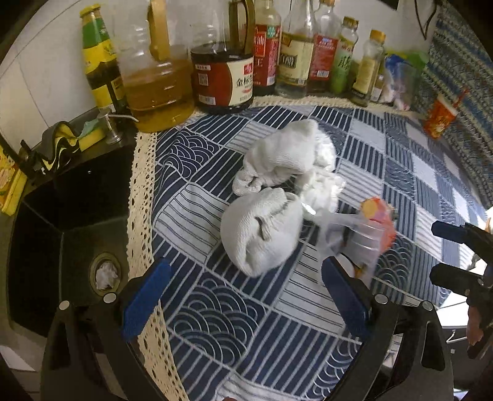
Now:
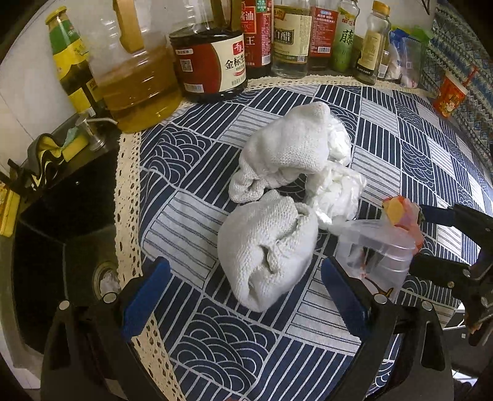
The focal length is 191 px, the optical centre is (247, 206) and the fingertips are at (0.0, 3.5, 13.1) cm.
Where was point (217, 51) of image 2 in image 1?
[231, 70]
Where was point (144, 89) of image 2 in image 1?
[165, 96]
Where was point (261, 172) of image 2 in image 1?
[260, 172]
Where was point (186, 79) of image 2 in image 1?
[201, 91]
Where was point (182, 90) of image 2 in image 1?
[195, 101]
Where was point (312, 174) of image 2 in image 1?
[300, 174]
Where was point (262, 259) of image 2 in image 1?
[258, 229]
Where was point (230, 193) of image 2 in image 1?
[233, 187]
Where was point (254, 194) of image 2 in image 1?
[253, 189]
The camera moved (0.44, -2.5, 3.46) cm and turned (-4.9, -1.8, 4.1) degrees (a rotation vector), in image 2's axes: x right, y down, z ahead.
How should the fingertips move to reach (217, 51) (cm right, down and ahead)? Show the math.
Match in image 1: (231, 70)
Lens distortion: too large to triangulate
Depth ≈ 17.1 cm
Right of the camera ≈ -3.6 cm
Down from the camera ≈ -18.5 cm
From the fingertips = (right, down, depth) - fingertips = (-3.6, -18.5, 17.1) - (0.0, 3.5, 13.1) = (-3.6, -22.0, 4.0) cm
Would the fingertips close on that exact spot? no
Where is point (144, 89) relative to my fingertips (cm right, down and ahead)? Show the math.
Match in image 1: (165, 96)
Lens distortion: too large to triangulate
Depth ≈ 18.8 cm
Right of the camera ≈ -13.4 cm
Down from the camera ≈ -15.2 cm
From the fingertips = (right, down, depth) - fingertips = (-13.4, -15.2, 18.8) - (0.0, 3.5, 13.1) = (-13.4, -18.7, 5.7) cm
Would the fingertips close on that exact spot? no
